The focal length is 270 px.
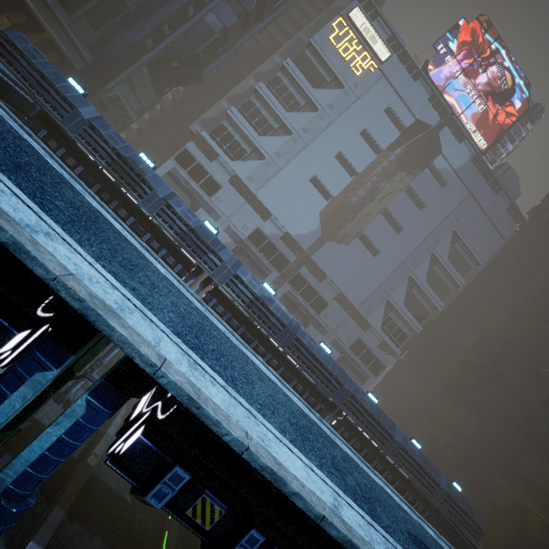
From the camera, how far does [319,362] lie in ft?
62.8

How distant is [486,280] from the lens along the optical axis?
54469 millimetres

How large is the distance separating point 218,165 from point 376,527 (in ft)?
145

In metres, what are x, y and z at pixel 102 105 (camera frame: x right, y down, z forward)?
(-22.24, -21.80, 35.50)

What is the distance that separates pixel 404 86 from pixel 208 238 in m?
49.8

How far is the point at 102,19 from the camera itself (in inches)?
1192

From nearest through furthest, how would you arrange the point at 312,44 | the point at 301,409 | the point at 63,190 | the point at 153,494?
the point at 153,494
the point at 63,190
the point at 301,409
the point at 312,44

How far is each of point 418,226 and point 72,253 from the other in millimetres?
54050

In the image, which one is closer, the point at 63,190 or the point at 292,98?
the point at 63,190

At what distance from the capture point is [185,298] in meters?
6.11

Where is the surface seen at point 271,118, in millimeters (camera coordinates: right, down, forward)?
(-479, -24832, 43781)

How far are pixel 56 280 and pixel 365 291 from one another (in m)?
48.5

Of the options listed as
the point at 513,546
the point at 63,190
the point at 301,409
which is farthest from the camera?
the point at 513,546

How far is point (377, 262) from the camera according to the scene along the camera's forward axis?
47.6 meters

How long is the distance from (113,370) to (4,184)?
2.45 meters

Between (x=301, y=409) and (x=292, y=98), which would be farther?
(x=292, y=98)

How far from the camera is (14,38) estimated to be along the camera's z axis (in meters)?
15.1

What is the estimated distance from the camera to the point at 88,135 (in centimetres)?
1603

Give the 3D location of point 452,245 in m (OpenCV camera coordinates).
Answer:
(32.95, -5.32, 50.81)

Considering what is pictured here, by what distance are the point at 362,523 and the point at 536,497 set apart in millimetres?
42135

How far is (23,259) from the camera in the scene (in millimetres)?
2424

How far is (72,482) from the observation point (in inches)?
566

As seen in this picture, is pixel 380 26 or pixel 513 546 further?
pixel 380 26
